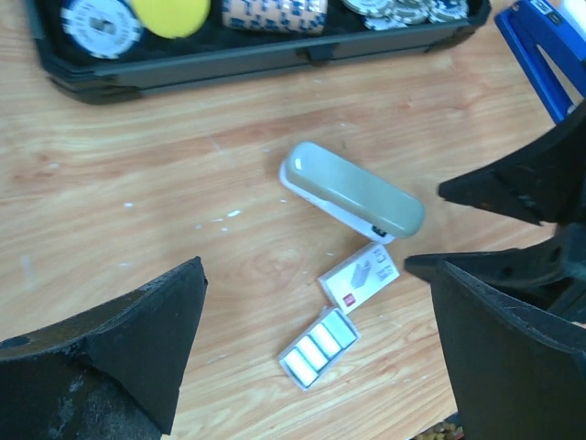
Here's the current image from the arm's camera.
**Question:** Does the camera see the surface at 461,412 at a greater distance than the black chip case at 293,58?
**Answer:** no

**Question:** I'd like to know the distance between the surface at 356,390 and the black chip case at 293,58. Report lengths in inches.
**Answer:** about 9.8 inches

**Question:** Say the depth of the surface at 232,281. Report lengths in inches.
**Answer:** about 11.2 inches

